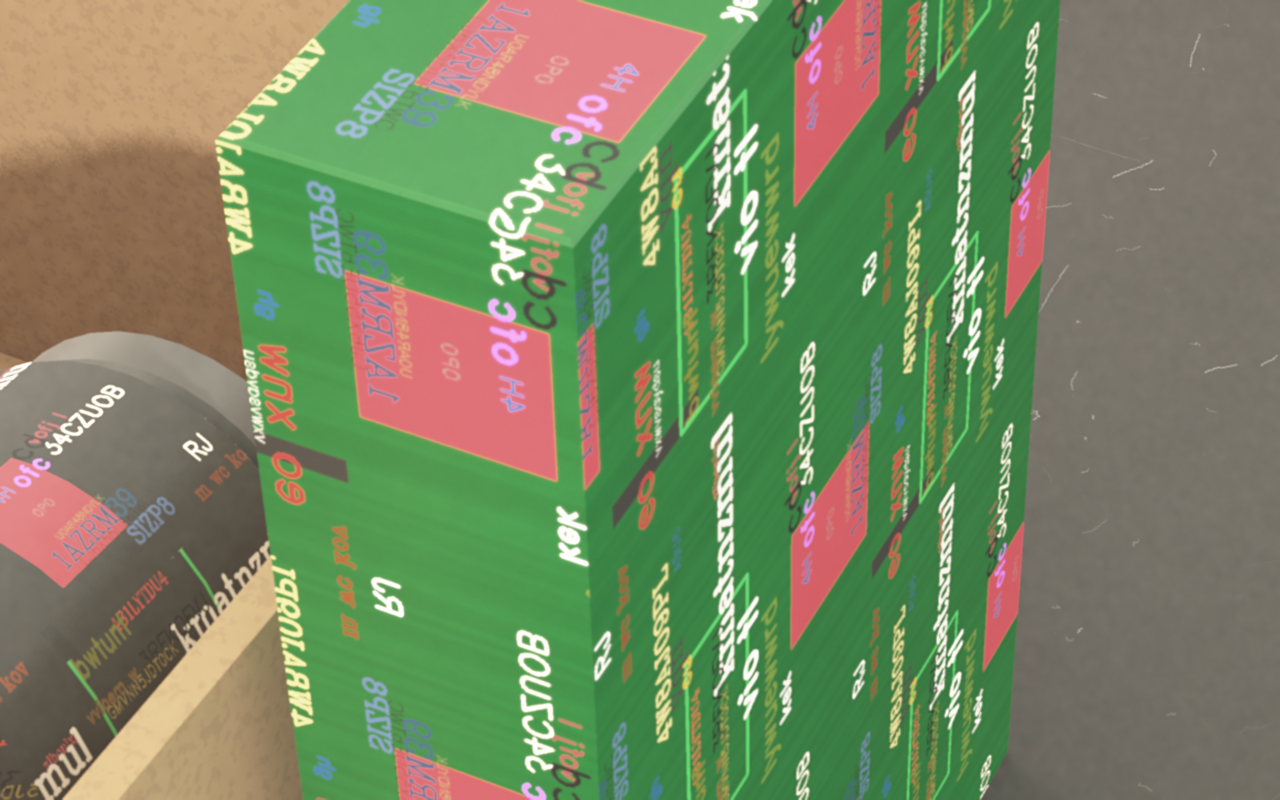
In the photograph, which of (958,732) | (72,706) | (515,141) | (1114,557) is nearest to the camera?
(515,141)

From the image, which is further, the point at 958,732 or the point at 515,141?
the point at 958,732

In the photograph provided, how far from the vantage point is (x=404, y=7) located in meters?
0.48

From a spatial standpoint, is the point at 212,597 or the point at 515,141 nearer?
the point at 515,141

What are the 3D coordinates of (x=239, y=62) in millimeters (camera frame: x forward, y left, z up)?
(741, 86, 73)

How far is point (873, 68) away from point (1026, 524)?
0.937ft

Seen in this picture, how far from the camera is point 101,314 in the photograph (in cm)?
81.9

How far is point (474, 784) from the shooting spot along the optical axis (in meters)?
0.52

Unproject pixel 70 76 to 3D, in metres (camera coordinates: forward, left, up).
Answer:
(0.771, 0.128, 0.073)

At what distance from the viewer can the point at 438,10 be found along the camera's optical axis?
18.88 inches

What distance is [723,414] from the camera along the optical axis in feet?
1.68

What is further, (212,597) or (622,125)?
(212,597)

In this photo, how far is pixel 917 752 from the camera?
67.4cm

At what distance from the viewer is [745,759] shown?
57.2 centimetres

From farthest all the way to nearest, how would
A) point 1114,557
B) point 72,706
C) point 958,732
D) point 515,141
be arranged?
point 1114,557
point 958,732
point 72,706
point 515,141

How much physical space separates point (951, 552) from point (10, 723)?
18.4 centimetres

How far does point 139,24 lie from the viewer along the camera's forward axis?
74.9 centimetres

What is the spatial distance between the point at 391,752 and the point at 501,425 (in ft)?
0.26

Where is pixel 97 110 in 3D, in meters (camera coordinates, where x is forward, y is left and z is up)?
(0.774, 0.122, 0.065)

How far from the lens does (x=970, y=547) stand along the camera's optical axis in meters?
0.67

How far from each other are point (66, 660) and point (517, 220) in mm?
180

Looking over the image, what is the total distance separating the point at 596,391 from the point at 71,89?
341mm

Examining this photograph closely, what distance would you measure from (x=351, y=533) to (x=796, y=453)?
3.33 inches
